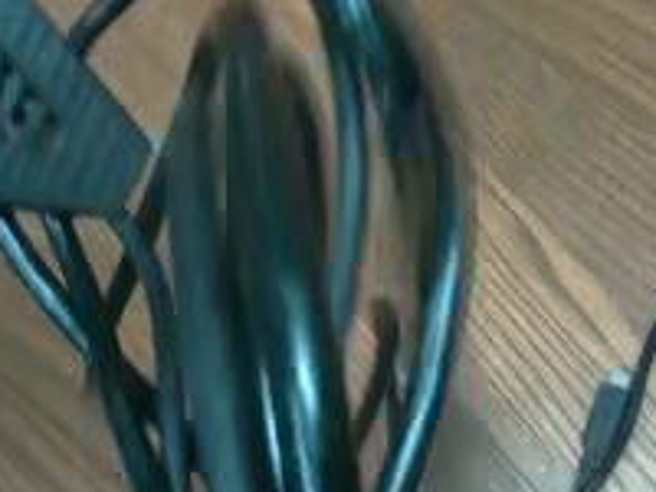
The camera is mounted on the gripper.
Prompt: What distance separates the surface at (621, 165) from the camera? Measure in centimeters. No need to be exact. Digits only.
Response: 44

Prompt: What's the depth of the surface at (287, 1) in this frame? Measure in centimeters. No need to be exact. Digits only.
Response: 51

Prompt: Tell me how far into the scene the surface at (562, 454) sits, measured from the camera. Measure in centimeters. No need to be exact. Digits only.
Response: 39

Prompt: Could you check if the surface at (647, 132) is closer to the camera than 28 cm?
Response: no

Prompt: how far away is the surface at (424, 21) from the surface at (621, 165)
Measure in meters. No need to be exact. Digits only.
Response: 0.11

